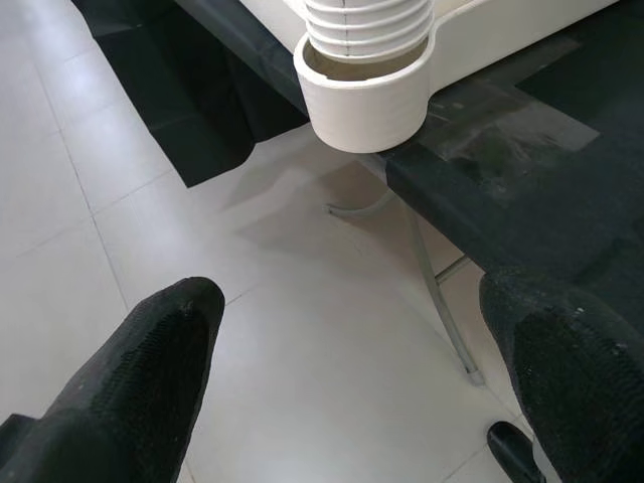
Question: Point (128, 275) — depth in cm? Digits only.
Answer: 105

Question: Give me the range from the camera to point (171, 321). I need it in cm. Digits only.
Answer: 8

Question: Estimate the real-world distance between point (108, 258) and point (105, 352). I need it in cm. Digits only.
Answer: 117

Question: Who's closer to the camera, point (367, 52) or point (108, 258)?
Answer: point (367, 52)

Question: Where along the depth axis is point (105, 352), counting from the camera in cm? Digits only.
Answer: 7

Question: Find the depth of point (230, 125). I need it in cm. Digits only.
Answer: 87

